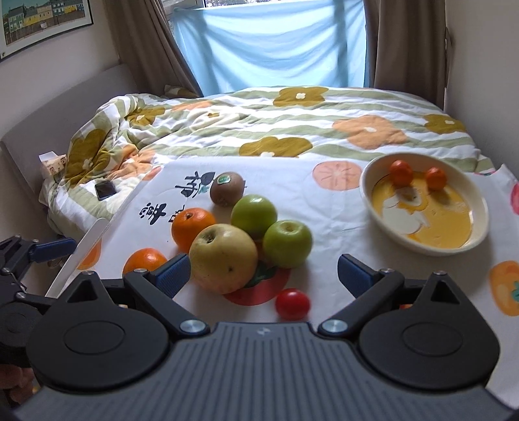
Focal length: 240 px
<question>Could you work out how the small red tomato at column 292, row 304 must move to reach the printed cloth at column 324, row 210, in terms of the camera's left/right, up/down and forward/back?
[A] right: 6 cm, up: 8 cm, forward: 11 cm
[B] right: 6 cm, down: 8 cm, forward: 11 cm
[C] left: 6 cm, up: 8 cm, forward: 11 cm
[D] left: 6 cm, down: 8 cm, forward: 11 cm</question>
<answer>A</answer>
<question>What horizontal direction, left or right, takes the printed cloth at column 324, row 210 to the big yellow apple in this picture?
[A] left
[B] right</question>
<answer>A</answer>
<question>Against the small red tomato at column 292, row 304, is the kiwi down or up in the picture?
[A] up
[B] down</question>
<answer>A</answer>
<question>To bring the kiwi to the printed cloth at column 324, row 210, should the robot move it toward the left or the right side of the image?
[A] right
[B] left</question>
<answer>A</answer>
